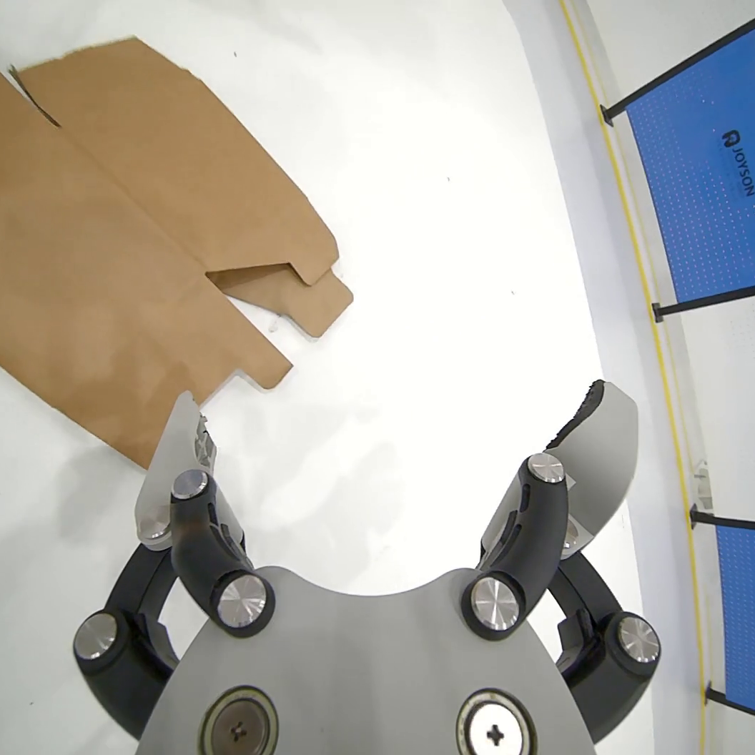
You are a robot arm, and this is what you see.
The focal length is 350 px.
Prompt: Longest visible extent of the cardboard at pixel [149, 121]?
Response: 7.8 inches

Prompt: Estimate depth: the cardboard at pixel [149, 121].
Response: 7.1 inches

